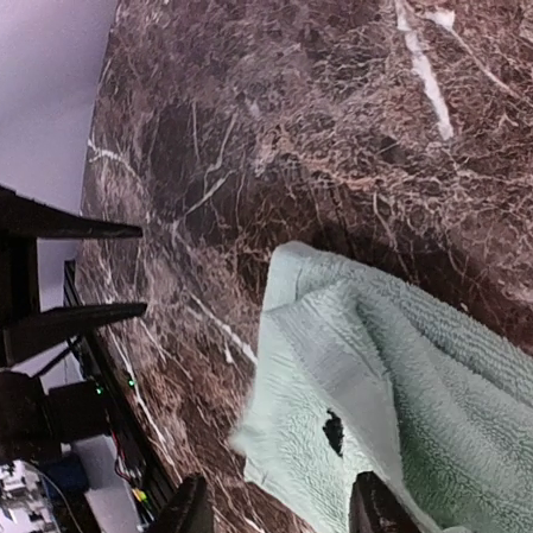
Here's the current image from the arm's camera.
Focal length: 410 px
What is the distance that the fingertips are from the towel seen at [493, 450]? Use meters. Roughly 0.060 m.
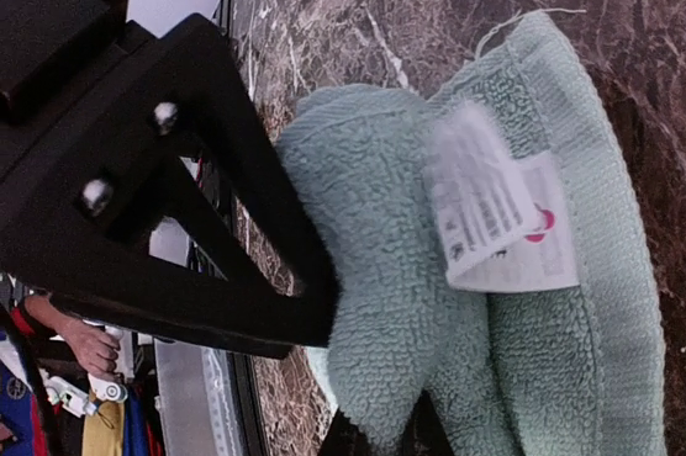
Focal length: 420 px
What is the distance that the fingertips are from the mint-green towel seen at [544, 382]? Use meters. Roughly 0.039 m.
